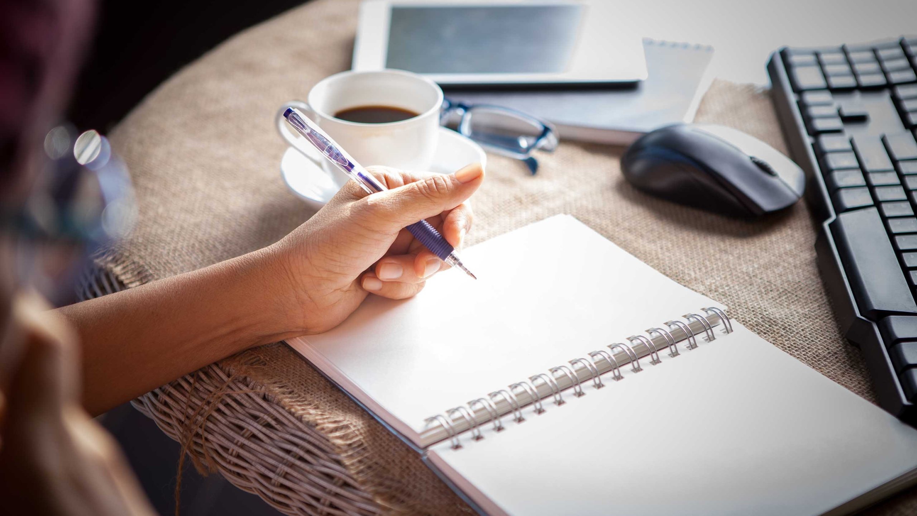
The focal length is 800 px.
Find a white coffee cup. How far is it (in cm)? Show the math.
Pixel: (371, 136)
Edges: (276, 119), (437, 119)
Size in the image = 437 − 276 = 161 px
Actual size ≈ 9.9 cm
Distance = focal length × actual size ÷ size in the image = 800 × 9.9 ÷ 161 = 49.2 cm
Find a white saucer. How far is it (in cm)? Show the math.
Pixel: (325, 188)
Edges: (284, 181), (482, 149)
Size in the image = √((482 − 284)² + (181 − 149)²) = 201 px
Actual size ≈ 12.8 cm
Distance = focal length × actual size ÷ size in the image = 800 × 12.8 ÷ 201 = 50.9 cm
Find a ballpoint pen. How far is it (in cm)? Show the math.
Pixel: (369, 185)
Edges: (287, 109), (476, 278)
Size in the image = √((476 − 287)² + (278 − 109)²) = 254 px
Actual size ≈ 13.8 cm
Distance = focal length × actual size ÷ size in the image = 800 × 13.8 ÷ 254 = 43.5 cm
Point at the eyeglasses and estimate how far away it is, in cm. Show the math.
Pixel: (502, 129)
Edges: (442, 109), (556, 148)
Size in the image = √((556 − 442)² + (148 − 109)²) = 120 px
Actual size ≈ 8.4 cm
Distance = focal length × actual size ÷ size in the image = 800 × 8.4 ÷ 120 = 56.0 cm
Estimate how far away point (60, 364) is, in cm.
23.5
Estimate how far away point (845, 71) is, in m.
0.541
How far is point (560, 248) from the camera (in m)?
0.457
